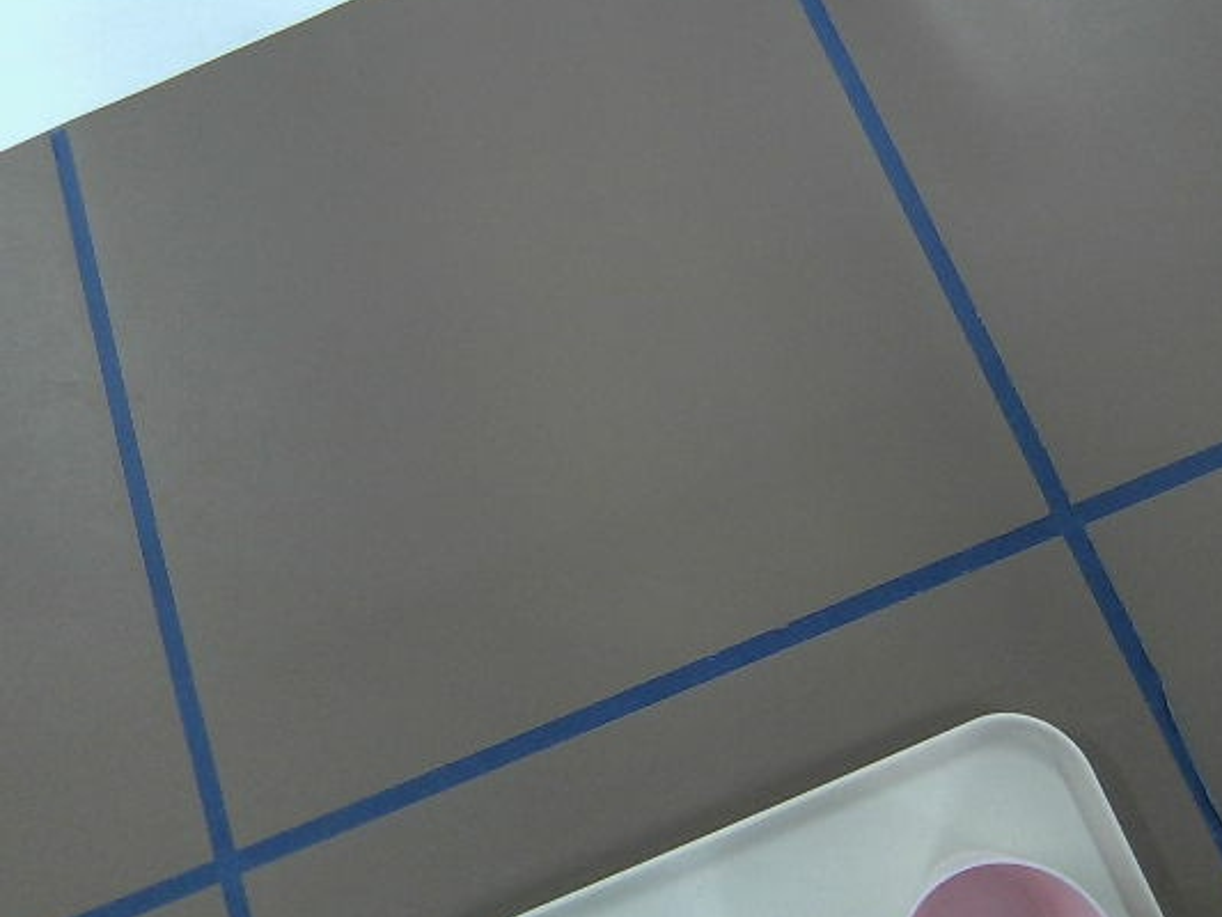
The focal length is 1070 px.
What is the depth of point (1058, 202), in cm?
50.1
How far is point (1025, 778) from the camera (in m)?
0.437
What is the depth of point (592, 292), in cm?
51.9
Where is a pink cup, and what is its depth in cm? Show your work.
Position in the image: (991, 897)
Opposite edges: (922, 897), (1090, 897)
Size in pixels = 1090 - 922 = 168 px
True size ≈ 6.5 cm
Distance from the camera = focal length * true size / size in pixels = 1070 * 6.5 / 168 = 41.4 cm
